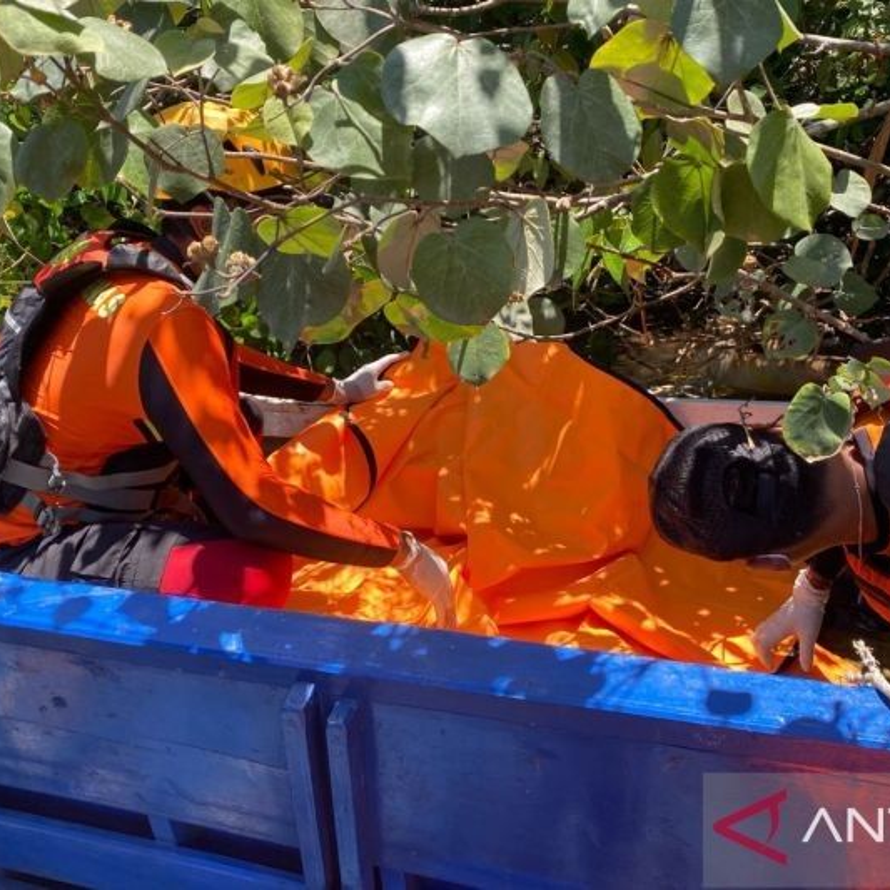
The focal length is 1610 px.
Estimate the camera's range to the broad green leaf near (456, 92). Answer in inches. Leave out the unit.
53.5
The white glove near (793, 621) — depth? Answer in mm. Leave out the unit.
2311
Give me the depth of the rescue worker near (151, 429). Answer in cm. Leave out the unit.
228.1
